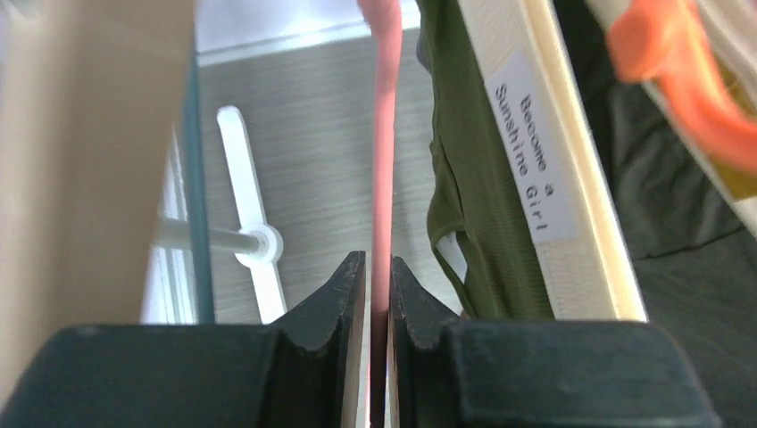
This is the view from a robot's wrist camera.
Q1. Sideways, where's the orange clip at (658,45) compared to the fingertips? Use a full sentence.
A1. Laterally, the orange clip at (658,45) lies away from the gripper tips by 5 cm to the right.

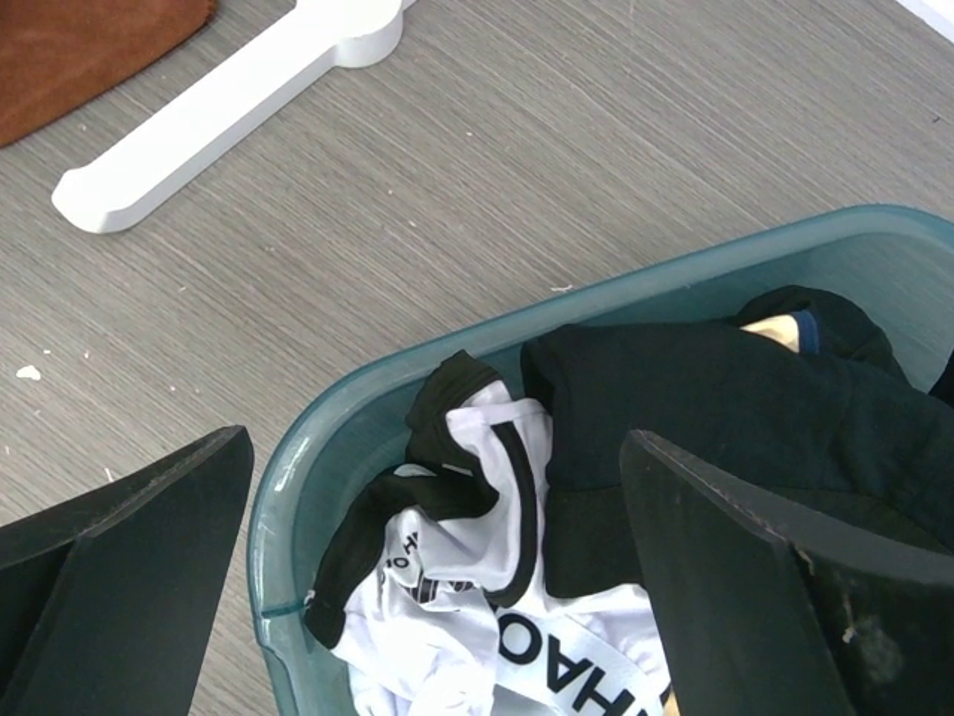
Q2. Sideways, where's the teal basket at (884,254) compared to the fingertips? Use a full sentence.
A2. Laterally, the teal basket at (884,254) lies away from the gripper tips by 21 cm to the right.

